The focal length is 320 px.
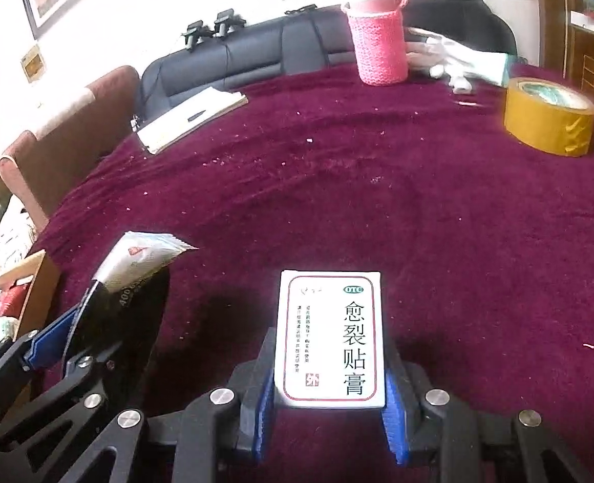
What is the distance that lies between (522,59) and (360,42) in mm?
1287

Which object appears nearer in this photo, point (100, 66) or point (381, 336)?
point (381, 336)

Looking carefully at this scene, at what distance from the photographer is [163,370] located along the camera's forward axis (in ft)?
0.59

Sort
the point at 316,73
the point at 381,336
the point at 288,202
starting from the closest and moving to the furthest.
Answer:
the point at 381,336
the point at 288,202
the point at 316,73

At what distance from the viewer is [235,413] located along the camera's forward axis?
7.3cm

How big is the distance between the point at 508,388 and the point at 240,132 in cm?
41.7

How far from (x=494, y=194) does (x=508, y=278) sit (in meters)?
0.09

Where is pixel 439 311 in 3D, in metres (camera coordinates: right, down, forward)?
(0.080, 0.039, 0.162)

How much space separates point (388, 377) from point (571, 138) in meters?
0.31

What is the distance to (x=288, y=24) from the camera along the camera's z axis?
3.869ft

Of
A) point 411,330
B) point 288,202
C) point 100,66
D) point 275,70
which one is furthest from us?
point 100,66

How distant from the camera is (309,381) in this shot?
3.45 inches

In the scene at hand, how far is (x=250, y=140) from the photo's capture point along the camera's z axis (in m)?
0.38

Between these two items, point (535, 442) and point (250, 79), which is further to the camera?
point (250, 79)

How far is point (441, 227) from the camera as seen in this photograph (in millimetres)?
205

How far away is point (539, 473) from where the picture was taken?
37 millimetres

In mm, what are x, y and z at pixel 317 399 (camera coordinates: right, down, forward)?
(5, 46, 84)

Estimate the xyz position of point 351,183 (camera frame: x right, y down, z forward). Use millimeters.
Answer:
(46, -50, 267)

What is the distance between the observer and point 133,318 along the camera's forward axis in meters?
0.14

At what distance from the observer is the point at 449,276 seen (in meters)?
0.17

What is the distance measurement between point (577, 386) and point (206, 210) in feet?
1.06

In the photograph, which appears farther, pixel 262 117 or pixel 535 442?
pixel 262 117

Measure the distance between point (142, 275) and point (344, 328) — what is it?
0.10 metres
